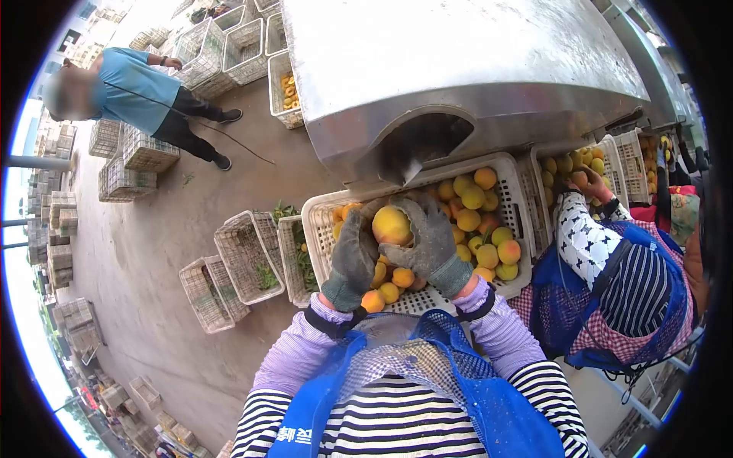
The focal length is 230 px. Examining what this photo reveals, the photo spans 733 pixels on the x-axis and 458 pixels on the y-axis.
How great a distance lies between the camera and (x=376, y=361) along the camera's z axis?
9.15 inches

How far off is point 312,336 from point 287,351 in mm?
50

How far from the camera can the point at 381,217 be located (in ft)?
1.13

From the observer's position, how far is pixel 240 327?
161.2cm

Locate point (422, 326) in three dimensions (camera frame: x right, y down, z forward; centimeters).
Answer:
(11.2, 18.0, 38.6)

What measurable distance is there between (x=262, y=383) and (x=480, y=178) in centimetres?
67.8

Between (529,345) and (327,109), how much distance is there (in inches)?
16.94

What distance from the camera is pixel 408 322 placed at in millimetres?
412

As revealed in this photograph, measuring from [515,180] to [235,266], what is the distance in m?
1.61

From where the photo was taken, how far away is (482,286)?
0.969 ft

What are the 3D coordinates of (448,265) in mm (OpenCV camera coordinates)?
(117, 52, 296)

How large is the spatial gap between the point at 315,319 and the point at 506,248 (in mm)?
476

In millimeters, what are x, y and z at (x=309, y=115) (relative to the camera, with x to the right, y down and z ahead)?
(-50, -108, 204)

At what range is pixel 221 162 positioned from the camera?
1513 mm

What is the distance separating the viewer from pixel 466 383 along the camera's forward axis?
8.14 inches

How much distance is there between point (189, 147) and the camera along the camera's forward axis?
125.5cm

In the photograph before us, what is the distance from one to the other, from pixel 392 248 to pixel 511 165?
400 mm

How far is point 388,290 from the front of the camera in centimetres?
65.5
